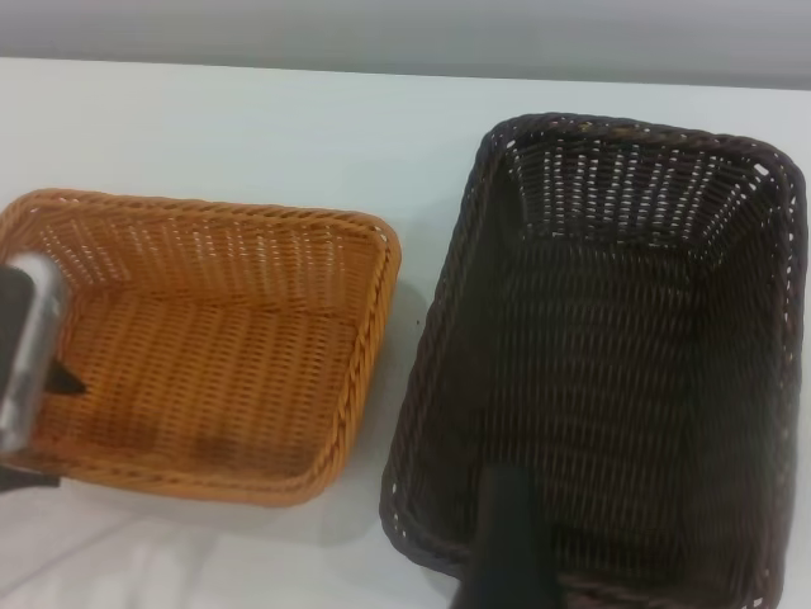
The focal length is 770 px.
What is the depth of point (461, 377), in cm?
47.2
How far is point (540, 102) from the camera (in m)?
0.669
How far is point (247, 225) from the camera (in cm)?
52.1
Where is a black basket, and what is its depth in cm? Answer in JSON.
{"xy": [608, 357], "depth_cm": 51.8}
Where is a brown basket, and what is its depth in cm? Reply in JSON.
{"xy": [217, 357], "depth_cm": 57.2}
